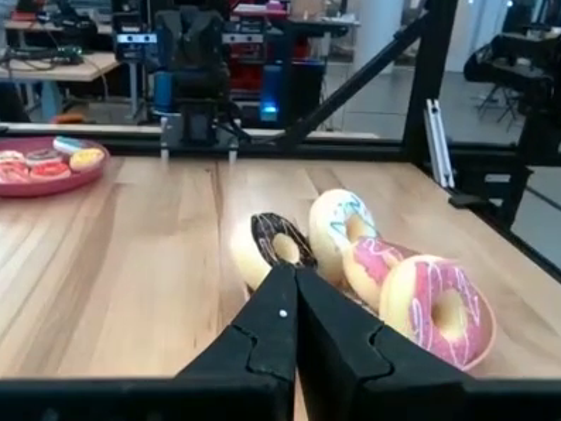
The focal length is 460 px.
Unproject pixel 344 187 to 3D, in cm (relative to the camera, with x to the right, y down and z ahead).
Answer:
(8.9, -3.3, 66.4)

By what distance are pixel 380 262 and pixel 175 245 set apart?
8.75 inches

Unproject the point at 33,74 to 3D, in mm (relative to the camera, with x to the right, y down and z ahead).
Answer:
(-1065, -587, 1897)

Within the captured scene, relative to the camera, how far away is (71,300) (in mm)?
374

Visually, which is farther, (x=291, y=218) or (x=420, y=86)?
(x=420, y=86)

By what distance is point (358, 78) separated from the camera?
0.728 metres

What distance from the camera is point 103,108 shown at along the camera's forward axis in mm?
3259

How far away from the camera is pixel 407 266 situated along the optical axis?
12.48 inches

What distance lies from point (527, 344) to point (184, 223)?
0.350 metres

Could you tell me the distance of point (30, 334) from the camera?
332mm

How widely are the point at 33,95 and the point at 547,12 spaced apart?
432.1cm

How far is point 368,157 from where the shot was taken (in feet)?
2.559

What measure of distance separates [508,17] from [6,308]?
195.94 inches

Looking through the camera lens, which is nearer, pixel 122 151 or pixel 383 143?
pixel 122 151

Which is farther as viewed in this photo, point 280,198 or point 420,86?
point 420,86

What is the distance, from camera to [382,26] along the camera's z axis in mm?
4537

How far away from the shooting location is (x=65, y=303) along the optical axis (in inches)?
14.53

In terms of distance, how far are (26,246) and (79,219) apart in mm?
72

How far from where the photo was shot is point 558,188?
3158 millimetres

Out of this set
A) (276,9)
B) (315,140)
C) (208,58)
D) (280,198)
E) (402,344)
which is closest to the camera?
(402,344)

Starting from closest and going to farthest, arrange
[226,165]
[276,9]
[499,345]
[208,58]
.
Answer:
[499,345] → [208,58] → [226,165] → [276,9]

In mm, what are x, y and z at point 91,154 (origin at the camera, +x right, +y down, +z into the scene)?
(-269, -79, 631)

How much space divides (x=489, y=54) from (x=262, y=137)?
0.510 metres
